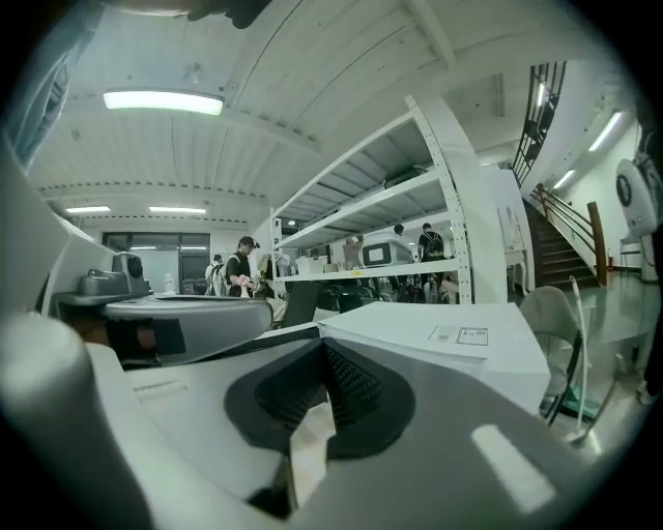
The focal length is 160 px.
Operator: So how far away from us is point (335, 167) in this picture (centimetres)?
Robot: Roughly 107.3 cm.
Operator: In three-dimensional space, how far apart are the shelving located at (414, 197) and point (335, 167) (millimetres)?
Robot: approx 618 mm
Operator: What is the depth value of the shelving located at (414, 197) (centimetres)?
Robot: The depth is 85.3 cm.
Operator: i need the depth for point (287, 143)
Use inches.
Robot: About 65.2 in from the camera.
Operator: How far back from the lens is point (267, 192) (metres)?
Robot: The camera is 3.096 m from point (267, 192).
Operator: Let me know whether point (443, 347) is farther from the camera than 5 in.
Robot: Yes.
